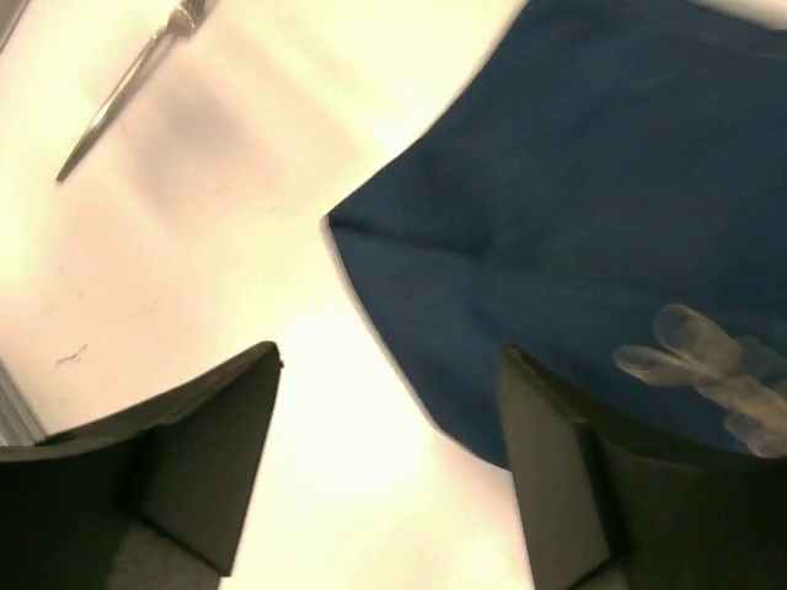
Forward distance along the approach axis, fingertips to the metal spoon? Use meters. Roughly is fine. 0.33 m
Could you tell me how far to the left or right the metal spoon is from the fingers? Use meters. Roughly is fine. Left 0.17 m
